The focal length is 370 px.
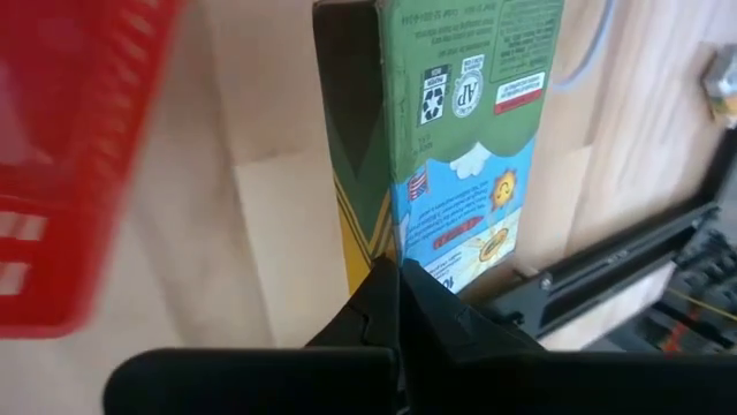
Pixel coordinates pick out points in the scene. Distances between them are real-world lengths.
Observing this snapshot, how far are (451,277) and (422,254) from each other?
0.024m

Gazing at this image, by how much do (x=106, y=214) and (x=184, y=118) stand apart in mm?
50

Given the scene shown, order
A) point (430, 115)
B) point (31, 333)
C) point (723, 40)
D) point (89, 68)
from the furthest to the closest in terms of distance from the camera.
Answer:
point (723, 40)
point (31, 333)
point (89, 68)
point (430, 115)

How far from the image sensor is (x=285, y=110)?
166 mm

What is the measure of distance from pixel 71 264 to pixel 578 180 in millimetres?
342

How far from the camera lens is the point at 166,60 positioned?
13.6 centimetres

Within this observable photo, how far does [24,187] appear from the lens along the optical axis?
130 millimetres

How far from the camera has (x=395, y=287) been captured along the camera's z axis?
85 millimetres

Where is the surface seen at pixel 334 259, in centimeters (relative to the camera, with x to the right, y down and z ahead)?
(-1.8, 2.9, 21.6)

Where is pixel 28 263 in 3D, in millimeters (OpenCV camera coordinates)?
(-128, 20, 141)

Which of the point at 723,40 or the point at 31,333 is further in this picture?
the point at 723,40

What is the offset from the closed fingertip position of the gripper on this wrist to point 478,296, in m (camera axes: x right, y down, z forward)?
(0.082, 0.053, 0.195)

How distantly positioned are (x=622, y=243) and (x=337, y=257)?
0.326 meters

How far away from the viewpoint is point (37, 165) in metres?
0.129

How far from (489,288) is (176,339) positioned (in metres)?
0.234

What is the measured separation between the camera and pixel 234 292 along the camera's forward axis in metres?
0.192

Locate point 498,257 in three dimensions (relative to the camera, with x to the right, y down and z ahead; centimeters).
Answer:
(5.1, 1.9, 14.4)

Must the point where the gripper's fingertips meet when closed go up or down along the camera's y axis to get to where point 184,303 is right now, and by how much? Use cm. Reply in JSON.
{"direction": "down", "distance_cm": 2.7}

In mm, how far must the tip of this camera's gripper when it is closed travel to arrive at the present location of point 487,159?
43

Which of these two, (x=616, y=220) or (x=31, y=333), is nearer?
(x=31, y=333)

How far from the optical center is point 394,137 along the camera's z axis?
84 mm

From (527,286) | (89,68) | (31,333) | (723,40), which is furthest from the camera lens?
(723,40)

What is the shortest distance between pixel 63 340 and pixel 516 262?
0.302 m

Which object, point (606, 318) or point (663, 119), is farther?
point (606, 318)

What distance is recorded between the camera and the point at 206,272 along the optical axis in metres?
0.180

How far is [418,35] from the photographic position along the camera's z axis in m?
0.078

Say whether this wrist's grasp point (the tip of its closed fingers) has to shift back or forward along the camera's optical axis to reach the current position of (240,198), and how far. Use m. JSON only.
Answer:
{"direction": "forward", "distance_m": 0.064}
